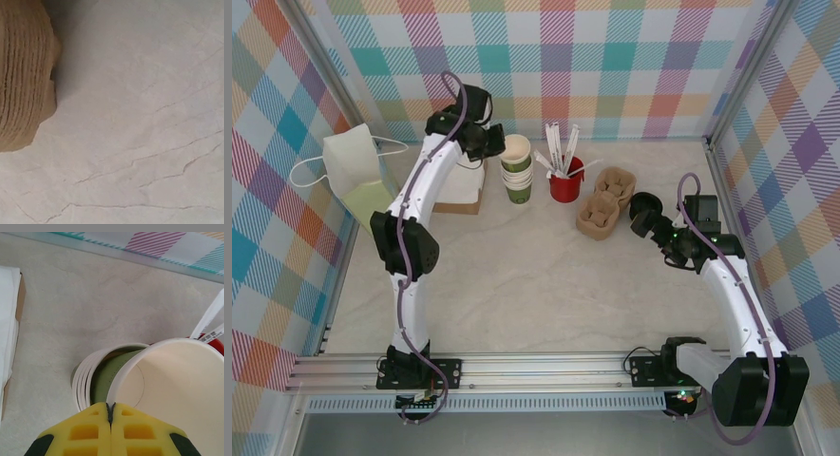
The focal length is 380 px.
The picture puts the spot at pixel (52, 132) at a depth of 0.285 meters.
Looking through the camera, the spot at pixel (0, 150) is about 0.229 meters away.
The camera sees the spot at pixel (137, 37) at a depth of 0.251 meters.
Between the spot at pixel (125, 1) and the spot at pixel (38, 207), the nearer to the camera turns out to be the spot at pixel (125, 1).
